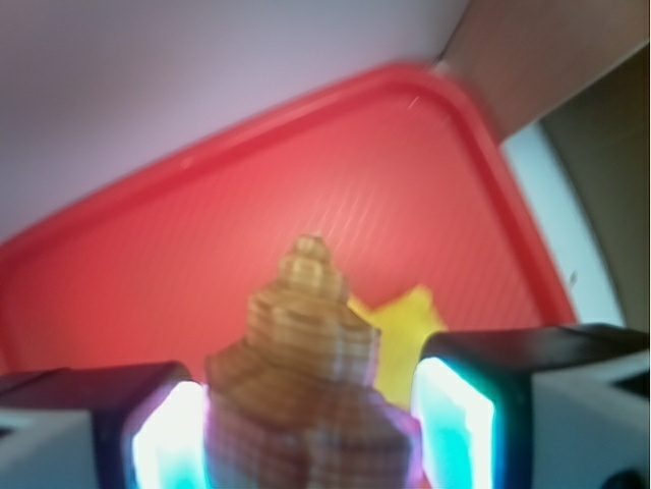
Input: So how far away from us is point (625, 85) in this picture?
Output: roughly 16.0cm
Input: Identify the one closer to the camera: point (487, 220) or point (132, 44).
Output: point (132, 44)
Input: So how far away from us is the red tray seen at (153, 274) in this picture?
Output: roughly 24.4cm
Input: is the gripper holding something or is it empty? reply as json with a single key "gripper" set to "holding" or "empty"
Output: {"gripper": "holding"}
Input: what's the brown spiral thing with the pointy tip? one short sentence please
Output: it's a spiral seashell.
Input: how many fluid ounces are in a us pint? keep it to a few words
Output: 16 fluid ounces
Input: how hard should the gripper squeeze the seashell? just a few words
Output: gently but firmly, so it doesn't chip
